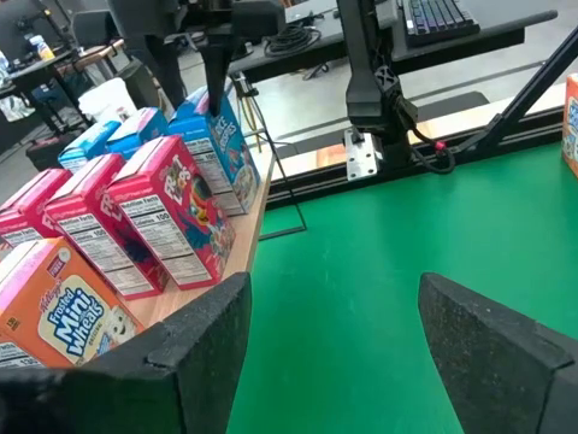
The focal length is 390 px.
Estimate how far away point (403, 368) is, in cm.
39.5
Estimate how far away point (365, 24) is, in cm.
50.7
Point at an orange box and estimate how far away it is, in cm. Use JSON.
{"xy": [41, 317], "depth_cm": 23.3}
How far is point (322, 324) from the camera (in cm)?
46.9
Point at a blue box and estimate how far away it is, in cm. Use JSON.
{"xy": [213, 138], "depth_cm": 38.3}
